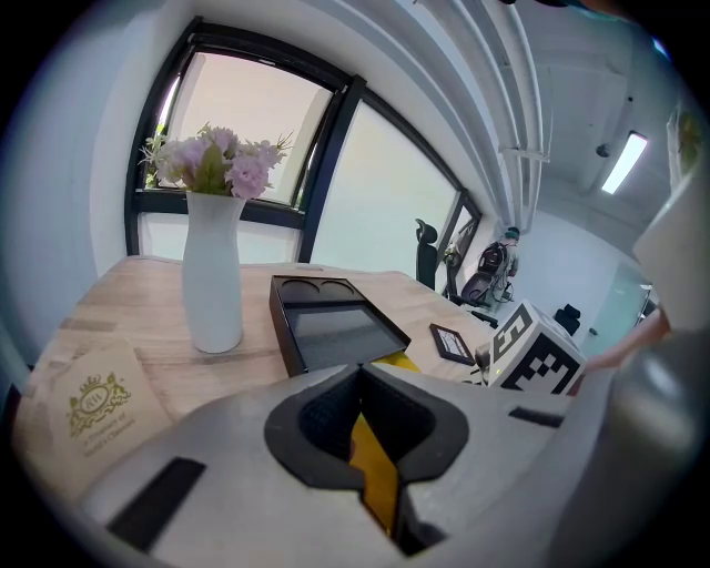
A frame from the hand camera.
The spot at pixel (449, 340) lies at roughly 46.7cm from the camera.
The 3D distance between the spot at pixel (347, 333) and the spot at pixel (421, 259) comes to 96.6cm.
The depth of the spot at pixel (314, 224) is 89.2cm.
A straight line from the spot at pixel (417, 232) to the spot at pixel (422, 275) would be 34.3cm long.
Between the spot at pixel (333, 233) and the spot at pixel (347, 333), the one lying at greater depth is the spot at pixel (333, 233).
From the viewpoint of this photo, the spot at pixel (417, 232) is 119.8cm away.
